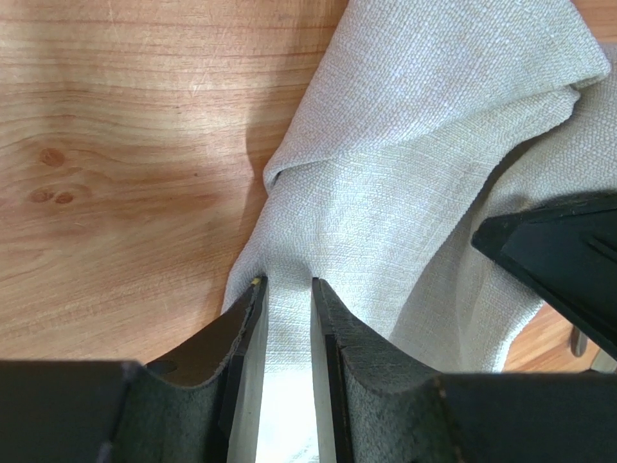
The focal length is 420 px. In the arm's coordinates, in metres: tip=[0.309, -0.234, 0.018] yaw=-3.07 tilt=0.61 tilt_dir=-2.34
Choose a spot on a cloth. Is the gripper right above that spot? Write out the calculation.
Cloth: pixel (449, 79)
Going straight down, the gripper lands at: (288, 287)
Offset right in the picture ≈ 0.045 m
Offset up in the picture ≈ 0.070 m
Picture right, in the arm's axes = (cos(yaw), sin(yaw)) = (cos(-3.07), sin(-3.07)) = (-0.997, -0.072)
Picture up, in the arm's axes = (-sin(yaw), cos(yaw)) = (0.072, -0.997)
Move = offset right · picture right + offset up · picture up = 0.045 · (-0.997, -0.072) + 0.070 · (0.072, -0.997) = (-0.040, -0.073) m
Target = tip + move = (0.309, -0.234) + (-0.040, -0.073) = (0.269, -0.307) m
Distance to move = √((-0.040)² + (-0.073)²) = 0.083 m
Lined up (within 0.02 m)? 0.083 ≥ 0.02, so no
